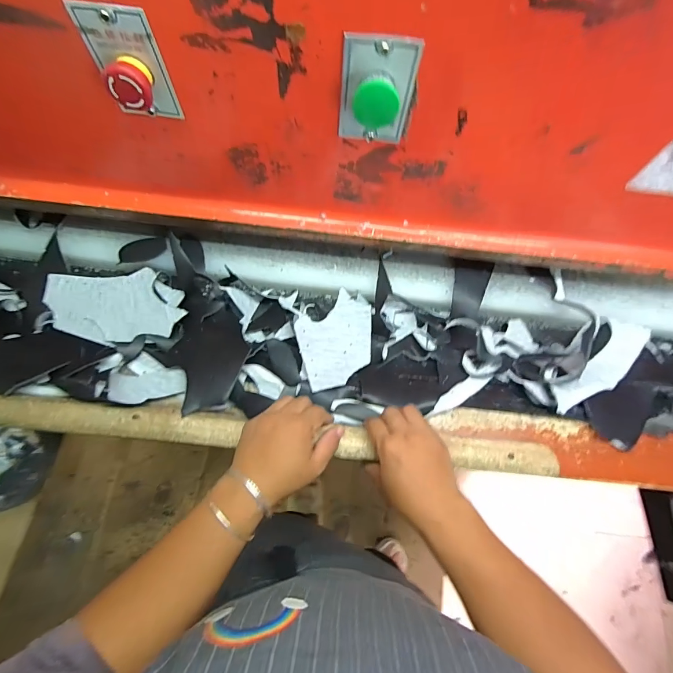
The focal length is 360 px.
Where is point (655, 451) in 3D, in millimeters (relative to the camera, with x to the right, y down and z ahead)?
(411, 148, 467)

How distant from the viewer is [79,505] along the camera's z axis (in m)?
1.142

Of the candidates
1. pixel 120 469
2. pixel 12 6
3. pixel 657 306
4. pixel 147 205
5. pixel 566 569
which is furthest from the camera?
pixel 566 569

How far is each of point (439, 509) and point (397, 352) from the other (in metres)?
0.216

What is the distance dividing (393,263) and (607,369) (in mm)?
321

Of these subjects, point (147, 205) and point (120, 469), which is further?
point (120, 469)

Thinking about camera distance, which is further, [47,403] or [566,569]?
[566,569]

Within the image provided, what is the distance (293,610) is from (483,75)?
0.414 m

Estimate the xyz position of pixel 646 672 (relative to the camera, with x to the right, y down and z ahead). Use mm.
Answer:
(1095, 1189, 1283)

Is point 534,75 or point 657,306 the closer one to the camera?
point 534,75

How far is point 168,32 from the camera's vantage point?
28.4 cm

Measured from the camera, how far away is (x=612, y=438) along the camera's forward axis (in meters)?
0.468

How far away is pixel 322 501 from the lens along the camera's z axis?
1206mm

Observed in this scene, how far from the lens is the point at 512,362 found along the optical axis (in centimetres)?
49.3

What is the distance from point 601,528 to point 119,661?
5.332 feet

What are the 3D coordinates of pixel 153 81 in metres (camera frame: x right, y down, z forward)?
(-0.163, -0.227, 0.323)

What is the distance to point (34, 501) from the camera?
1.168 m

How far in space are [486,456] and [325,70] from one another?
1.382 feet

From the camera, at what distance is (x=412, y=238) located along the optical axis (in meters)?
0.473

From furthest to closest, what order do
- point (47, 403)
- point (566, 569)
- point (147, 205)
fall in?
point (566, 569) → point (147, 205) → point (47, 403)

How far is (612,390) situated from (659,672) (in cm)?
158.7

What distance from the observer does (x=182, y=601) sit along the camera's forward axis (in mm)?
297

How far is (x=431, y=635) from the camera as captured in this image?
0.755ft
